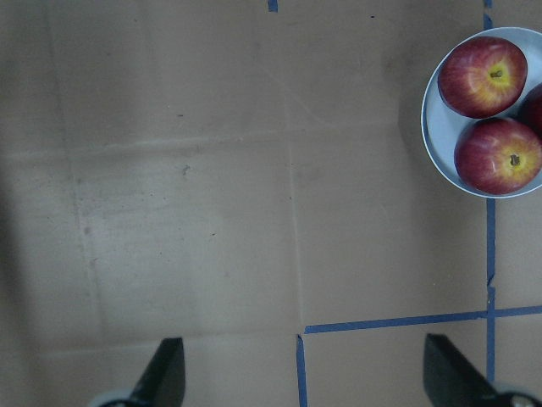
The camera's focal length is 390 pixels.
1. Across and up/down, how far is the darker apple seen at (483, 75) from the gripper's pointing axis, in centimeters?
right 18.4 centimetres; up 15.7 centimetres
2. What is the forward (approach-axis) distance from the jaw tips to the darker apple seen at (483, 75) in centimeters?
~22.9 centimetres
